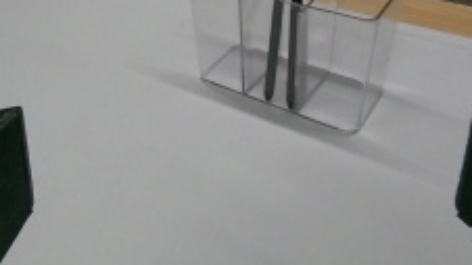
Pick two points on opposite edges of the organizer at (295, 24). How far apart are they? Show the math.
Real span ≈ 13.2 cm
Edge pixels: (190, 1), (390, 46)
Span in the image = sqrt((390 - 190)^2 + (46 - 1)^2) = 205 px
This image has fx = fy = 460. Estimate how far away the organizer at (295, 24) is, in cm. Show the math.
Depth = focal length * real span / span in the image = 460 * 13.2 / 205 = 29.6 cm
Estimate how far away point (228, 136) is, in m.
0.30
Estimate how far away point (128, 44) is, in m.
0.41
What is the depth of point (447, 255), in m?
0.22
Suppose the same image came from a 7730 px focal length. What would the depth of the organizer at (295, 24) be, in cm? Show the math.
Depth = focal length * real span / span in the image = 7730 * 13.2 / 205 = 497.7 cm
